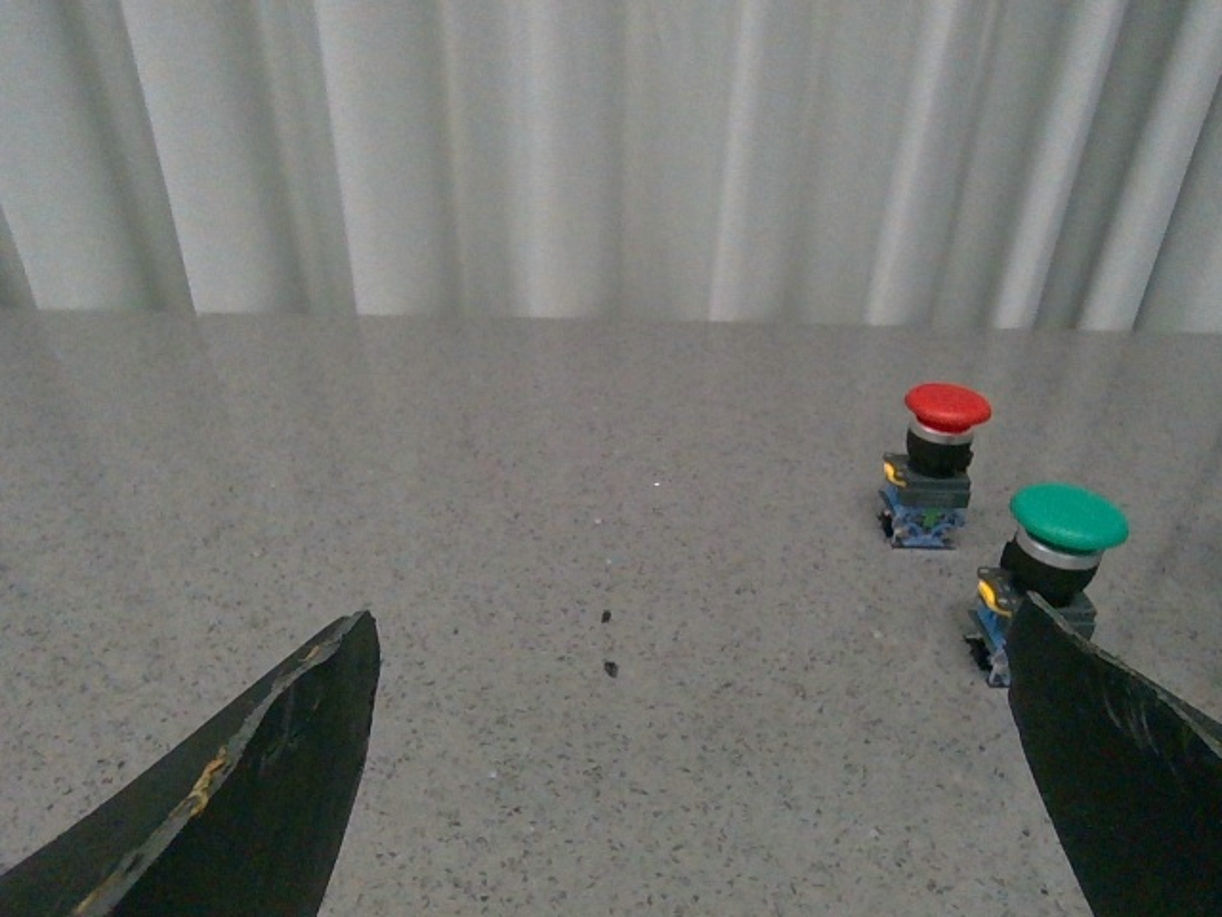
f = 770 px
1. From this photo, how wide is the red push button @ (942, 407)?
3.6 centimetres
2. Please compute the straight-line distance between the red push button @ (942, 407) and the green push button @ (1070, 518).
9.3 centimetres
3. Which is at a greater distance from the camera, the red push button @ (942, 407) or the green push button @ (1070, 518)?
the red push button
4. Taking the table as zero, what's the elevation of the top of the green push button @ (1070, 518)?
7.4 centimetres
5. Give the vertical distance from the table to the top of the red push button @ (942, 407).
7.6 centimetres
